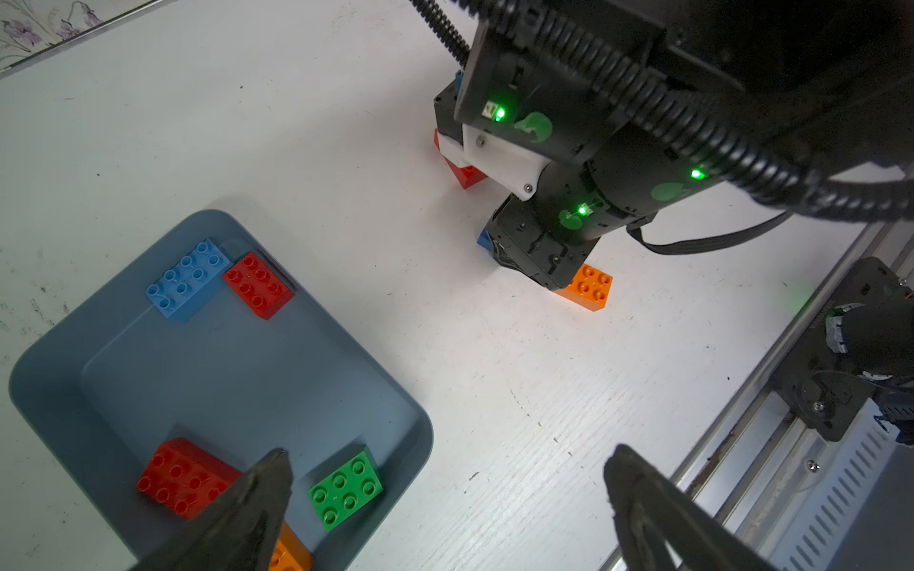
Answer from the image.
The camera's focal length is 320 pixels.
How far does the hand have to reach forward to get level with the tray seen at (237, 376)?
150 millimetres
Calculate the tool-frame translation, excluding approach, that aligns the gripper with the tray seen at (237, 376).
left 185 millimetres, down 106 millimetres
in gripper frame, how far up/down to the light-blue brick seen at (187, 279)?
down 35 millimetres
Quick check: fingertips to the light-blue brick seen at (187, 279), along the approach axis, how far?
185 millimetres
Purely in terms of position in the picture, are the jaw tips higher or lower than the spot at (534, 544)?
higher
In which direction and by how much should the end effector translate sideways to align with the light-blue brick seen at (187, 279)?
left 227 millimetres
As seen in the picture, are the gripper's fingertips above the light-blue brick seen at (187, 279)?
no
